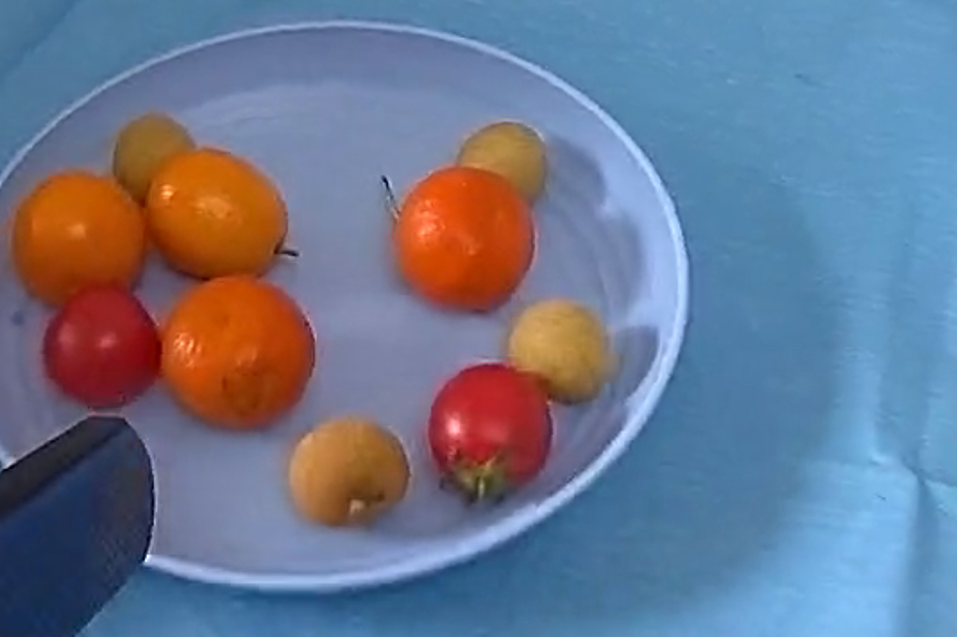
1. If this image were split down the middle into two tiles, which tile would lack the orange fruit @ (240,348), left or right?
right
2. Would the orange fruit @ (240,348) appear on the left or right if this photo were shown mirrored?
right
